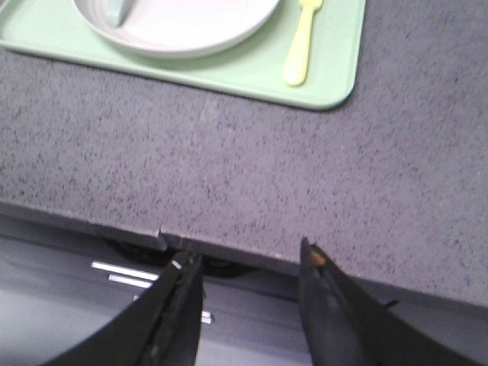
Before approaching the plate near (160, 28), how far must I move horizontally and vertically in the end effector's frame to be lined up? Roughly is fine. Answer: 4 in to the left and 3 in up
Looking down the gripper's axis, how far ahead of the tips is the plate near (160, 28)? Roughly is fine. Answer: 13 in
